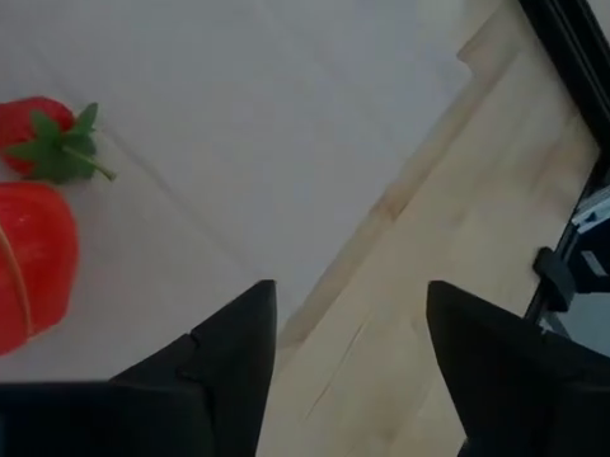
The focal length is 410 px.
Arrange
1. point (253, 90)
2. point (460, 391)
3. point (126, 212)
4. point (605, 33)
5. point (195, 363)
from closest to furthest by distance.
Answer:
point (195, 363) < point (460, 391) < point (126, 212) < point (253, 90) < point (605, 33)

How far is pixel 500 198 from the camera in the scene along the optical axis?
13.45 inches

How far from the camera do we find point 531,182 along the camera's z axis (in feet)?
1.21

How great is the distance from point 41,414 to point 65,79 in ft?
0.64

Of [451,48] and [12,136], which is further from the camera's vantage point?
[451,48]

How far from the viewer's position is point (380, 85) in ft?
0.94

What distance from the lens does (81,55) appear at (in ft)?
0.63

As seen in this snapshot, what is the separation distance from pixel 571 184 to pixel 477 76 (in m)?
0.16

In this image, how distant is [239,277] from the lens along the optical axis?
0.22 m

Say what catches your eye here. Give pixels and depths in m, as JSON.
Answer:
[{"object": "strawberry", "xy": [41, 133], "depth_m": 0.156}]

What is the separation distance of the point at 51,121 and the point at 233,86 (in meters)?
0.10

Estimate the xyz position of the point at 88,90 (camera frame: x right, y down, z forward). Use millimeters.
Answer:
(-100, -64, 193)

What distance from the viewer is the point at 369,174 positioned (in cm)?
27.2

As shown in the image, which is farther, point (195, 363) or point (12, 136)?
point (12, 136)

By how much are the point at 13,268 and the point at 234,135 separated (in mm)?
126

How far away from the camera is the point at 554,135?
39.8 cm

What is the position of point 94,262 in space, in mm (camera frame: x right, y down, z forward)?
(-94, 15, 186)

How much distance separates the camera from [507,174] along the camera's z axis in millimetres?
351
